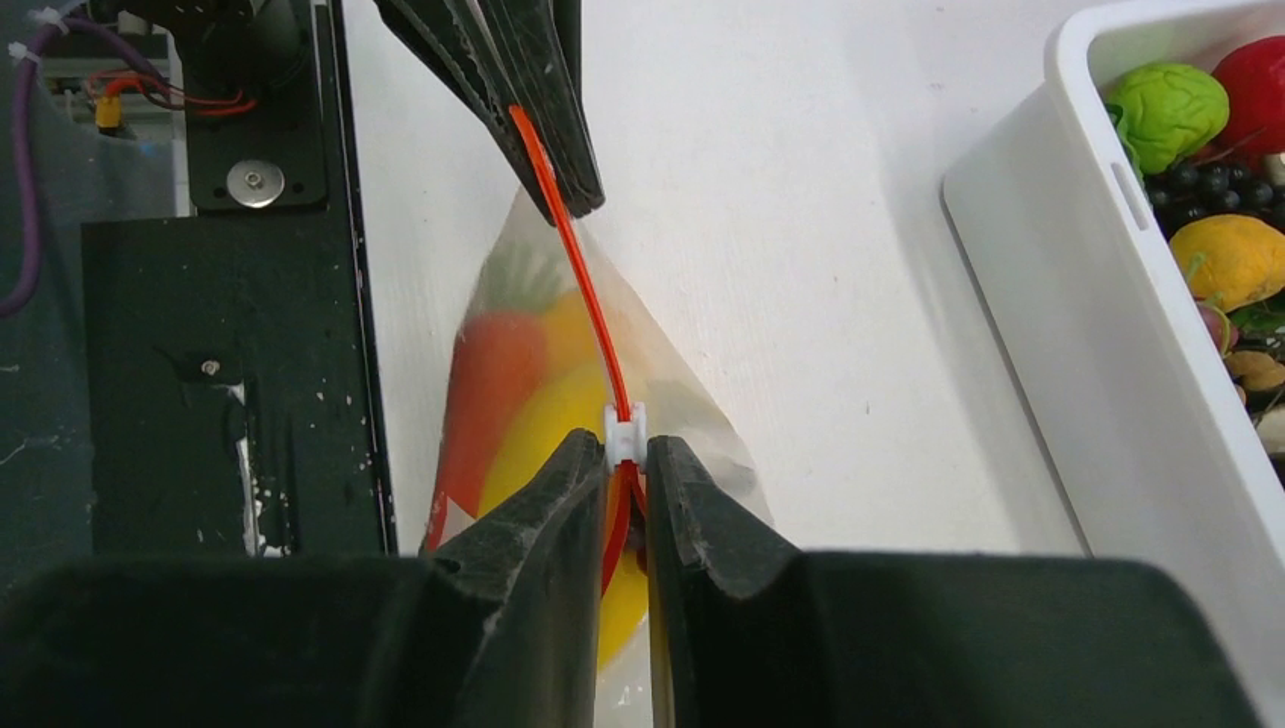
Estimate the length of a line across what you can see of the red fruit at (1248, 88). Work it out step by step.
True size: about 7.6 cm
Edges: (1248, 44), (1248, 163)
Size in pixels = 163 - 44 = 119 px
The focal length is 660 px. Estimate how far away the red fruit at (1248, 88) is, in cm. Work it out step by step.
Distance from the camera = focal length * true size / size in pixels = 660 * 7.6 / 119 = 42.2 cm
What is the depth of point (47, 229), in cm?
34.5
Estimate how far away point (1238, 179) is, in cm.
45.1
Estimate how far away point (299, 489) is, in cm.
34.8
